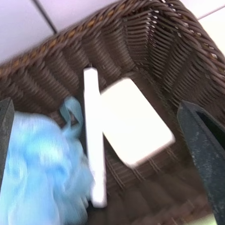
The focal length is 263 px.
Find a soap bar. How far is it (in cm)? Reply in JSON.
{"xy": [134, 122], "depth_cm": 27.9}
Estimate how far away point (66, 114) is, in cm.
32.1
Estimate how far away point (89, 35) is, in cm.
26.2
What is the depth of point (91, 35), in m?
0.263
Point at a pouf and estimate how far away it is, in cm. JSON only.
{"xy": [43, 180], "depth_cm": 21.9}
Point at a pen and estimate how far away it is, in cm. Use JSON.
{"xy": [94, 138], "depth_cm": 28.7}
